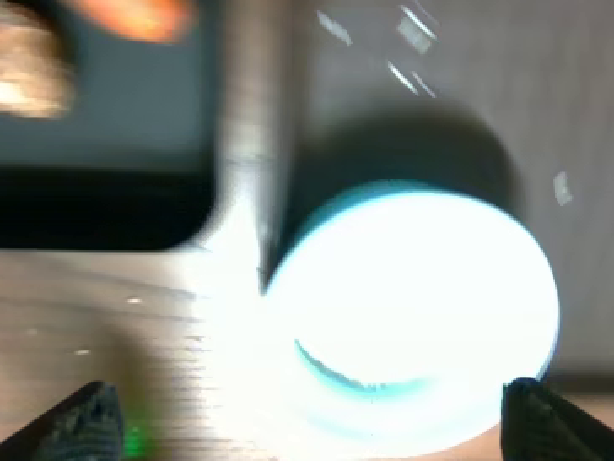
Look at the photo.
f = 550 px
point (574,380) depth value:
30 cm.
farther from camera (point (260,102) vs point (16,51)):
Point (260,102).
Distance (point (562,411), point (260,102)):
17 cm.
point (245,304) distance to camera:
26 cm.
